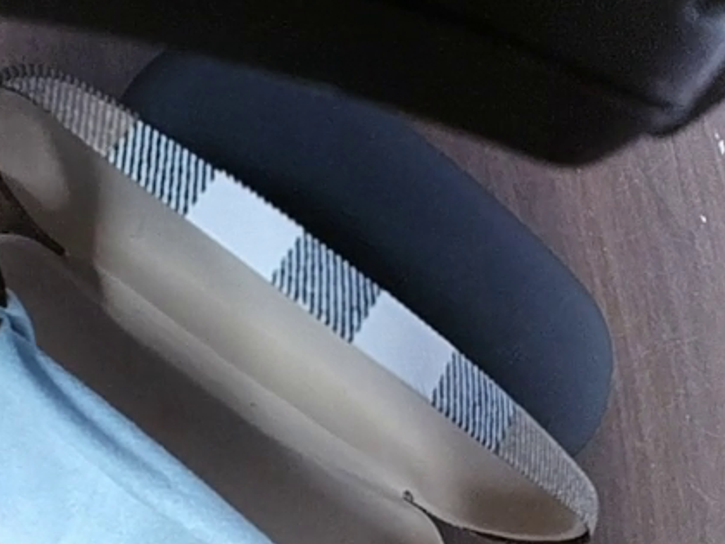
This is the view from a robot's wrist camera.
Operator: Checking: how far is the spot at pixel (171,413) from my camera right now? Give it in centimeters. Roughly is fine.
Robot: 14 cm
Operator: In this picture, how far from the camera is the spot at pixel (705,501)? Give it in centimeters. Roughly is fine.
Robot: 21 cm
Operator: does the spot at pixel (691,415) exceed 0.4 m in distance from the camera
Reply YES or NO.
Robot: NO
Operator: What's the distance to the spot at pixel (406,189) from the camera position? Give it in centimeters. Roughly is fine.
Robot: 15 cm
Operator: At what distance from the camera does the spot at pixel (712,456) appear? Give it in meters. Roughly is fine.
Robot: 0.21 m
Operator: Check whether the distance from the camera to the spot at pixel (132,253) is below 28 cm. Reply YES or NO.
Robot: YES
